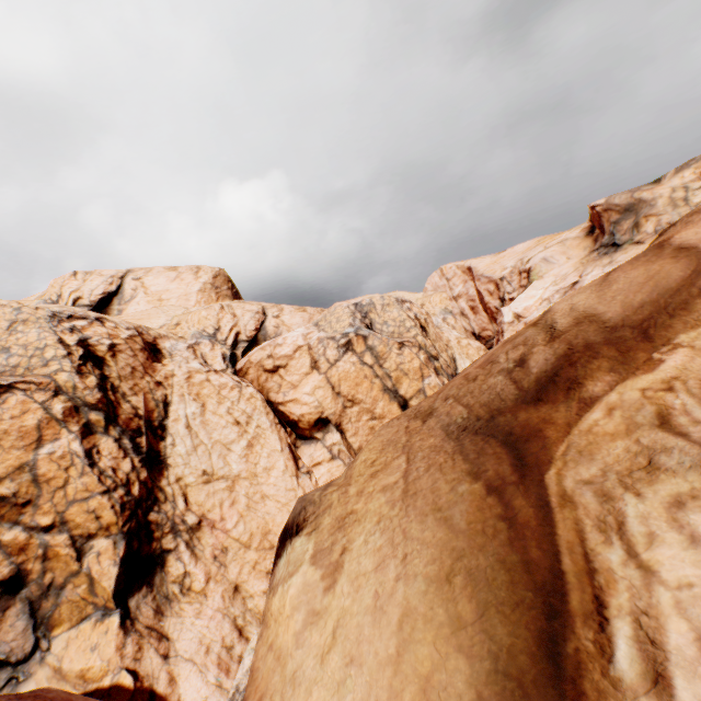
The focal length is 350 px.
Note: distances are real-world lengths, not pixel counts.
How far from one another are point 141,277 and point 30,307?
4555cm

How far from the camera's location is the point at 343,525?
366 cm

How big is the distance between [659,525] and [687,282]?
3197mm

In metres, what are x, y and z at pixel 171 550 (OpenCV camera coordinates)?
(-10.44, 11.66, 20.44)

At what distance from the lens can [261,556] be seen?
2206 centimetres

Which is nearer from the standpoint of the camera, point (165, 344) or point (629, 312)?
point (629, 312)

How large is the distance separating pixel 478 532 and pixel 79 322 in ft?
87.6

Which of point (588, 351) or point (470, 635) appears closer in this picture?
point (470, 635)

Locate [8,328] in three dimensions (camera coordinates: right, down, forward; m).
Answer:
(-19.23, -1.26, 19.69)

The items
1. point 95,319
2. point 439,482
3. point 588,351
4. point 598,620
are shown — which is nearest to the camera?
point 598,620

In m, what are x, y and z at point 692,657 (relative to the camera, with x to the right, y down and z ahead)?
(1.88, 1.68, 1.92)

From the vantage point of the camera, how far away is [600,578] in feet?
7.93

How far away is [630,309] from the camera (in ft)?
14.6

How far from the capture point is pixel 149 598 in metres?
18.7

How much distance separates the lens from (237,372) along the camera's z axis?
3194 cm

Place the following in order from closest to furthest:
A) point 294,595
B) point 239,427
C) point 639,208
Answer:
point 294,595 < point 239,427 < point 639,208

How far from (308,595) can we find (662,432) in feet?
11.9

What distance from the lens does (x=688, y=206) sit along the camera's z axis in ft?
84.8

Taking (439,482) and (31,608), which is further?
(31,608)

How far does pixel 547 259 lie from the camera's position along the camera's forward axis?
35.9 metres

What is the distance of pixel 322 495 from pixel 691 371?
4.15 meters

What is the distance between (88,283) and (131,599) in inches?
2246

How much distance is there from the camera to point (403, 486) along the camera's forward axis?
3.77 meters
